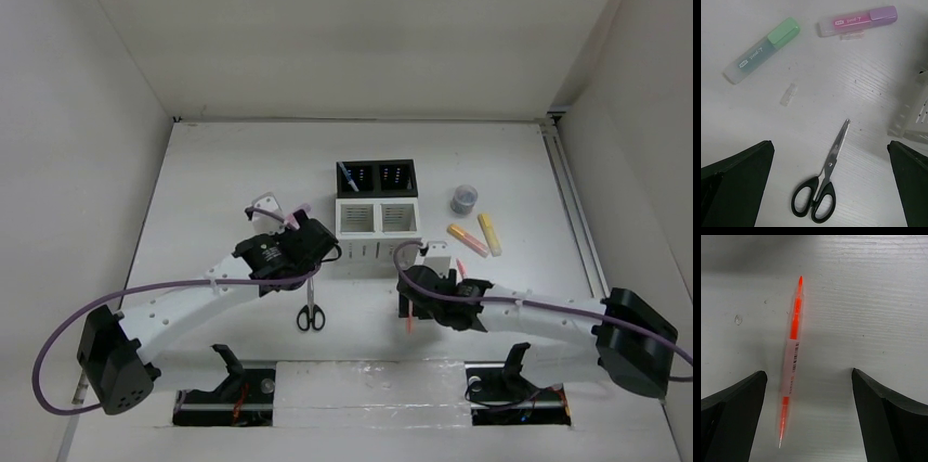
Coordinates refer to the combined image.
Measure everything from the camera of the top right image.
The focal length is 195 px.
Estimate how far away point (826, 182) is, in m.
0.286
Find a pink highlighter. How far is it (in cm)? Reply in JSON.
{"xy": [857, 21], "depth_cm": 27.5}
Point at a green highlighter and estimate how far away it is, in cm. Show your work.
Position in the image: (763, 50)
Edges: (727, 79), (797, 23)
Size in the image = sqrt((797 - 727)^2 + (79 - 23)^2) = 90 px
Physical size ≈ 12.2 cm
Distance from the camera = focal length * physical size / size in the image = 195 * 12.2 / 90 = 26.4 cm
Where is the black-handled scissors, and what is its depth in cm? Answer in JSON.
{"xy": [819, 186], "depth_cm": 28.6}
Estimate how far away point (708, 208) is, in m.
0.076
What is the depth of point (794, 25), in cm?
25.9
